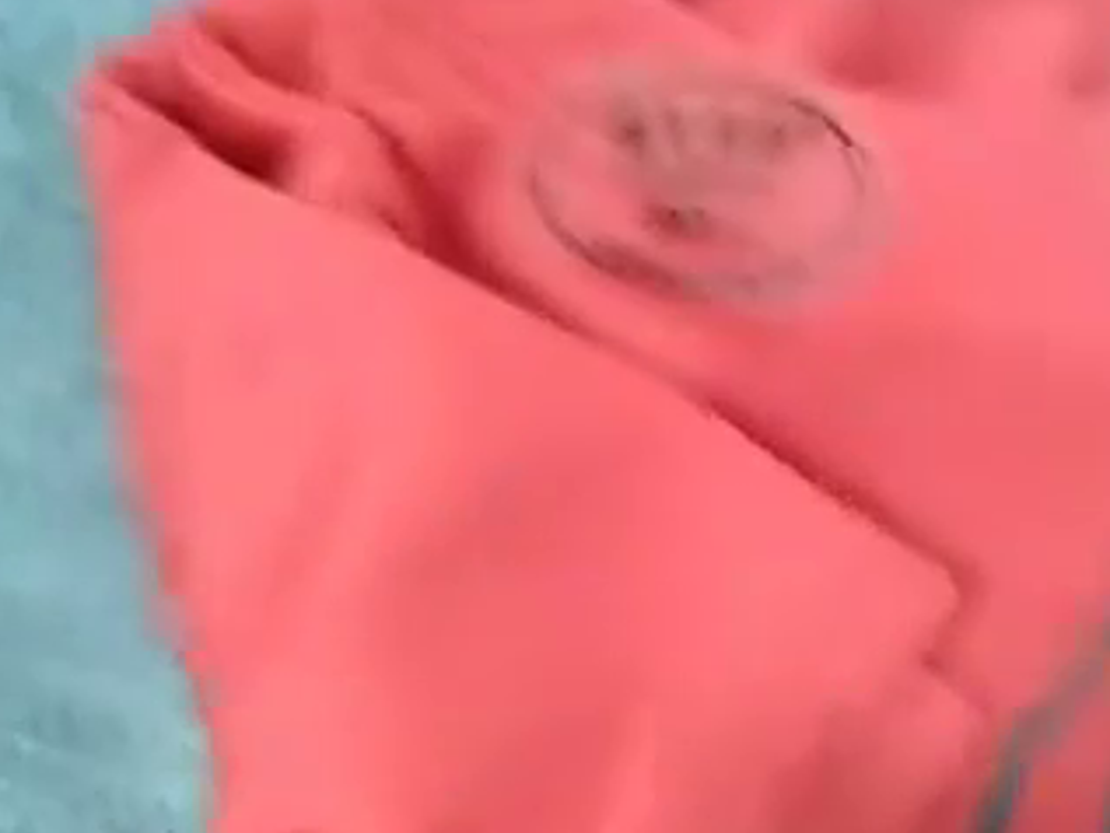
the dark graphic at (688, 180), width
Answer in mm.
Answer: 22 millimeters
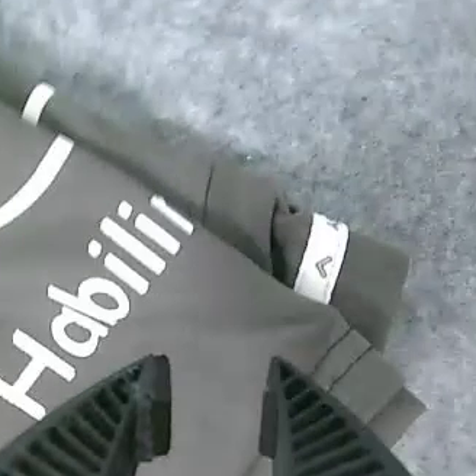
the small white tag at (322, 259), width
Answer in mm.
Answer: 10 millimeters
